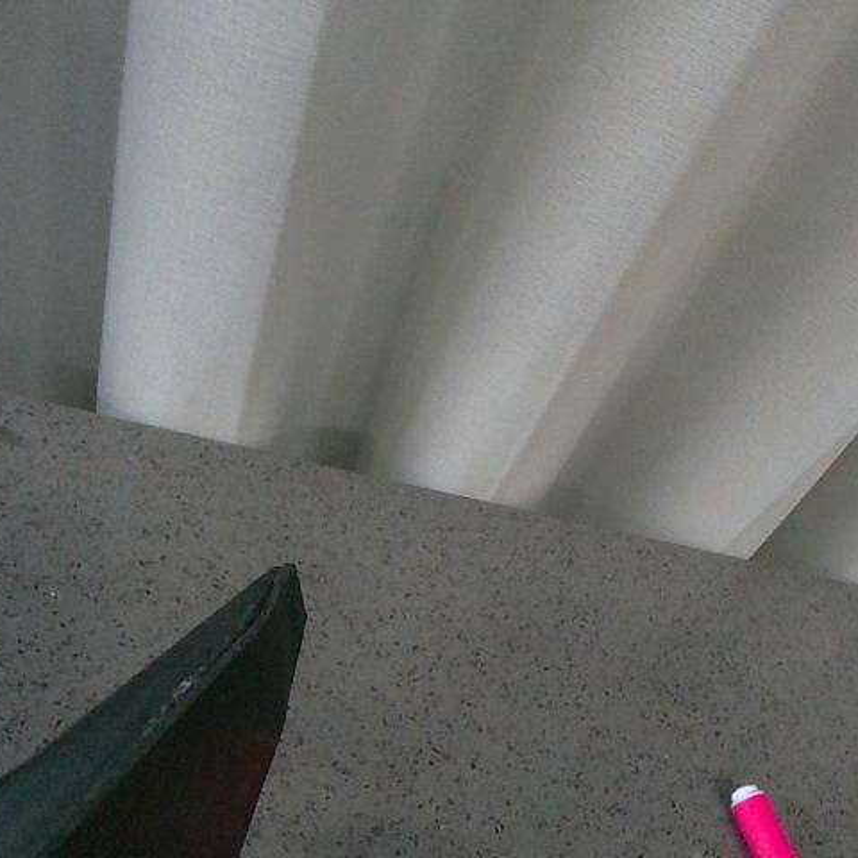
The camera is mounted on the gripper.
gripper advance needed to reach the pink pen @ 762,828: 96 millimetres
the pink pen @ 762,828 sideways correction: 94 millimetres to the right
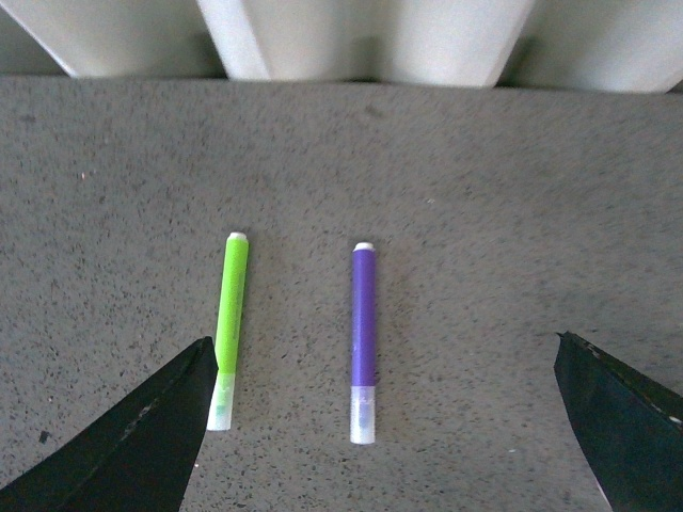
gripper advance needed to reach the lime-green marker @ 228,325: 149 millimetres
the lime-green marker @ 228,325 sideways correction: 84 millimetres to the left
